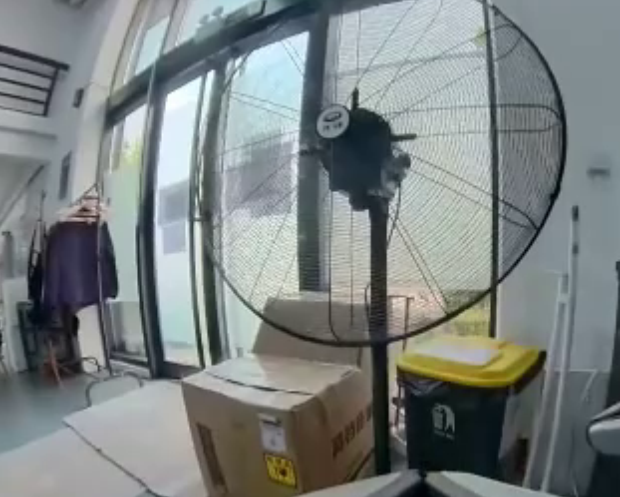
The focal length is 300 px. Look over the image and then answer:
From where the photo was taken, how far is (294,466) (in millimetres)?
657

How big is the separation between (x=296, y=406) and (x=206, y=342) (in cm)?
156.0

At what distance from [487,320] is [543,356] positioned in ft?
1.58

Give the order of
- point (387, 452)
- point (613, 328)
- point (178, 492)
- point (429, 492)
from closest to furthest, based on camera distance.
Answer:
point (429, 492) → point (387, 452) → point (613, 328) → point (178, 492)

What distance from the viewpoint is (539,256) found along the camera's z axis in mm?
864

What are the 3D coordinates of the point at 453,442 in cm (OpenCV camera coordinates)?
(38.7, 55.0, 67.4)

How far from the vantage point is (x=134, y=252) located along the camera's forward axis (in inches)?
102.07

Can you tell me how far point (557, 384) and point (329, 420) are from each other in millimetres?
705

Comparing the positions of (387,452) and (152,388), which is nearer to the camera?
(387,452)

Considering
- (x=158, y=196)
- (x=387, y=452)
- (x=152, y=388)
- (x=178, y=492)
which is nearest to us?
(x=387, y=452)

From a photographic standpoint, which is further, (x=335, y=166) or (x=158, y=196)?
(x=158, y=196)

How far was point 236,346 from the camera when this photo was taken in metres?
2.01

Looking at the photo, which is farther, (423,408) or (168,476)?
(168,476)

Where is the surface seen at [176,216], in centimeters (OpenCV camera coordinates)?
(-99.0, -25.6, 235.7)

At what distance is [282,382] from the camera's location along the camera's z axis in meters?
0.86

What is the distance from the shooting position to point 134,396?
199.2 centimetres

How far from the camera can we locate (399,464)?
95.2cm

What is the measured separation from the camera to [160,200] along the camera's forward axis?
2.49 metres

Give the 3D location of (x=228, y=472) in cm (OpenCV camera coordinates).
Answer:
(-30.2, 66.4, 80.9)

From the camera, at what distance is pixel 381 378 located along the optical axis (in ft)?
1.93

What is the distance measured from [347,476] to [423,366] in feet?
1.59

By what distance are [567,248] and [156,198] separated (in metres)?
2.74

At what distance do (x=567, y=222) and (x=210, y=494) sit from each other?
1613mm
